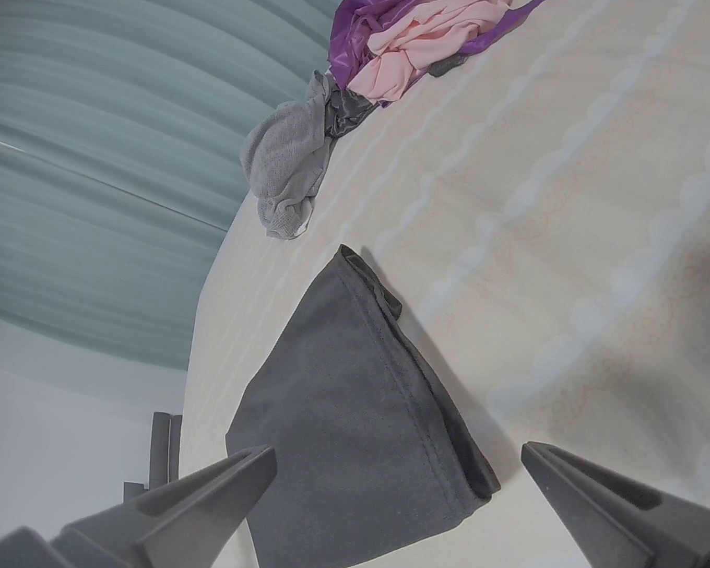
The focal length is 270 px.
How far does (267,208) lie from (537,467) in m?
0.419

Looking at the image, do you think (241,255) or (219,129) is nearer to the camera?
(241,255)

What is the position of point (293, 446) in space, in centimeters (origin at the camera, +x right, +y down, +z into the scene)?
(-5.5, 13.4, 20.2)

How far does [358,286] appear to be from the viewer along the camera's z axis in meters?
0.203

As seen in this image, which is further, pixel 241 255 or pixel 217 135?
pixel 217 135

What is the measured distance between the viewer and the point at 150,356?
2.175 meters

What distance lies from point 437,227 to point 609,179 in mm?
111

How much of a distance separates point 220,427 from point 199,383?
38.7 cm

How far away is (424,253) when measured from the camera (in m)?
0.185

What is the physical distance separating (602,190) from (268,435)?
1.019ft

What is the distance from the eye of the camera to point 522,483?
0.084 m

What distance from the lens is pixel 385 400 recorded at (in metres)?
0.150

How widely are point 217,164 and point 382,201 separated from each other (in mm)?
1537

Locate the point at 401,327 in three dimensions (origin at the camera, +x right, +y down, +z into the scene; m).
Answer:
(0.031, 0.029, 0.179)

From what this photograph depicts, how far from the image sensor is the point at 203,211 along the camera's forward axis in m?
1.563

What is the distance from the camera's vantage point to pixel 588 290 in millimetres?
94

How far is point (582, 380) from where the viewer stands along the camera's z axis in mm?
83

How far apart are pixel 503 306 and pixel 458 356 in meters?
0.037

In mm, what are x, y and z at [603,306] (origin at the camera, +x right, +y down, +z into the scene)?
(105, 7, 86)

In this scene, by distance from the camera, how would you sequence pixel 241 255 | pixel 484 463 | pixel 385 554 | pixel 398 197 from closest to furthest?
pixel 484 463, pixel 385 554, pixel 398 197, pixel 241 255

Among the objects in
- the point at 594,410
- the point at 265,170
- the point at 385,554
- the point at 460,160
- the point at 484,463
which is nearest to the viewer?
the point at 594,410

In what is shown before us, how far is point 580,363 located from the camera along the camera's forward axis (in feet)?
0.283
